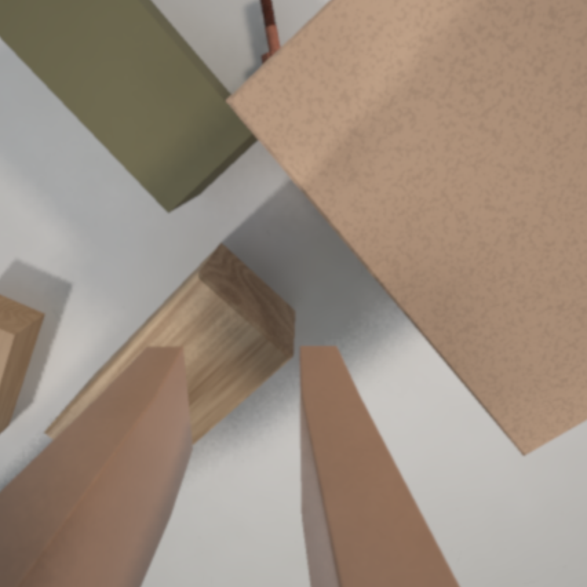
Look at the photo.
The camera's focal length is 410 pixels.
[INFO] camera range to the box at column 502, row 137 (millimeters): 84
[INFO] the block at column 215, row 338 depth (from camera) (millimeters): 160
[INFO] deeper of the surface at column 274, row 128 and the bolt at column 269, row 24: bolt at column 269, row 24
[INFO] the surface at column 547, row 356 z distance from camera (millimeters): 103
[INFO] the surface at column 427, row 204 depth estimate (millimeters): 90
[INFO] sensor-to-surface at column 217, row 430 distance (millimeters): 234
